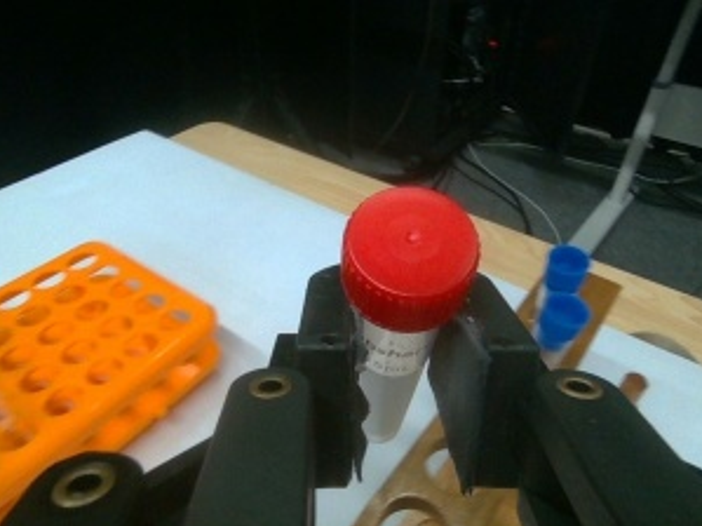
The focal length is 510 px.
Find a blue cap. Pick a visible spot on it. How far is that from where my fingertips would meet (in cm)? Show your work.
Where the fingertips would meet: pixel (384, 310), depth ~ 11.2 cm
Blue cap: pixel (567, 264), depth ~ 20.4 cm
Ahead = object depth - fingertip depth = 20.4 - 11.2 = 9.2 cm
Right of the fingertips ~ 8.0 cm
Down from the fingertips ~ -1.3 cm
Straight-line distance = sqrt(ahead**2 + right**2 + down**2) = sqrt(9.2**2 + 8.0**2 + (-1.3)**2) = 12.3 cm
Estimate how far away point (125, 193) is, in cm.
47.7
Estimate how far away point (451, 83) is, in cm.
167.0
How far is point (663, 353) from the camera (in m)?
0.33
